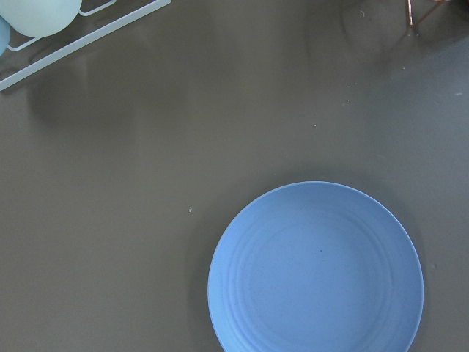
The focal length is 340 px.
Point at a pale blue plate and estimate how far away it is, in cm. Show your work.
Location: (316, 268)
Edges: (209, 266), (421, 266)
Apparent size = 421 − 209 = 212 px
Real size ≈ 22.7 cm
Distance = focal length × real size / apparent size = 340 × 22.7 / 212 = 36.4 cm
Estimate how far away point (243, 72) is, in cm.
39.9
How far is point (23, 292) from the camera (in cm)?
37.5
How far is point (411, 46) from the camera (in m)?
0.406
